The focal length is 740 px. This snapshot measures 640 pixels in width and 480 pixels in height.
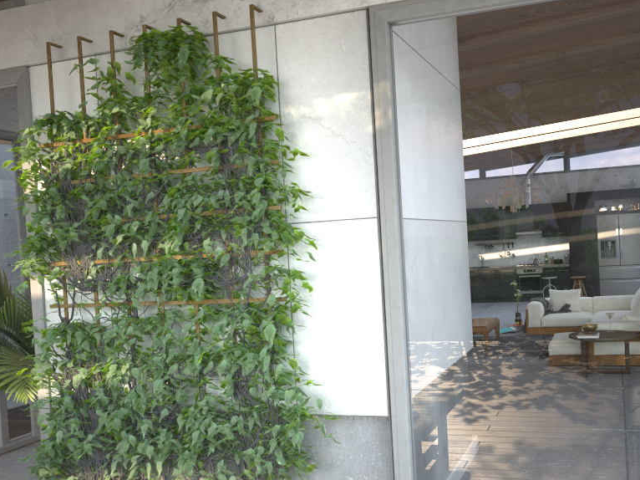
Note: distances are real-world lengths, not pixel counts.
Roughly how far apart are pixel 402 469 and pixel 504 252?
1.11 m

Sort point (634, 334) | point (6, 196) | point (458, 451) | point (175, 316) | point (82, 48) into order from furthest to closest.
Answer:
1. point (6, 196)
2. point (82, 48)
3. point (175, 316)
4. point (458, 451)
5. point (634, 334)

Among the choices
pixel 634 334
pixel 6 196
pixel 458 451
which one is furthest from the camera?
pixel 6 196

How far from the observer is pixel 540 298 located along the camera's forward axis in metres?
3.21

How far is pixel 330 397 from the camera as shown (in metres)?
3.57

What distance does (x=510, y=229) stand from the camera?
326 centimetres

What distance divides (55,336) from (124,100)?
50.3 inches

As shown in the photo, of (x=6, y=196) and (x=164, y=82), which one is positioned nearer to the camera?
(x=164, y=82)

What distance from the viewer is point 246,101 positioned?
3559 millimetres

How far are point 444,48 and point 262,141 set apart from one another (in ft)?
3.08

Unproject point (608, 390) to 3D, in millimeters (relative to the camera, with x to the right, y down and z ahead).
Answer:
(1236, 642, 3113)

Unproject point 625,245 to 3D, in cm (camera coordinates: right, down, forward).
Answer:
(129, 2, 308)

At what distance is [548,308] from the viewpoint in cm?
320

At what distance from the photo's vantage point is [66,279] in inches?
163

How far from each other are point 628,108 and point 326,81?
1.36m

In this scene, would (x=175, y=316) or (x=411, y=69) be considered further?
(x=175, y=316)

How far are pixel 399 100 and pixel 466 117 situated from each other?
0.32m

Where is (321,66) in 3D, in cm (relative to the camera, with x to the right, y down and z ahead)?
(1, -82, 356)

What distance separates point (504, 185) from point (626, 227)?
0.54m

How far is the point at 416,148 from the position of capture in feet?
11.2

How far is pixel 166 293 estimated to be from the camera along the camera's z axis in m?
3.78

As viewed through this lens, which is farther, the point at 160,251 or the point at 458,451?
the point at 160,251

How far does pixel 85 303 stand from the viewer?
3.90 meters
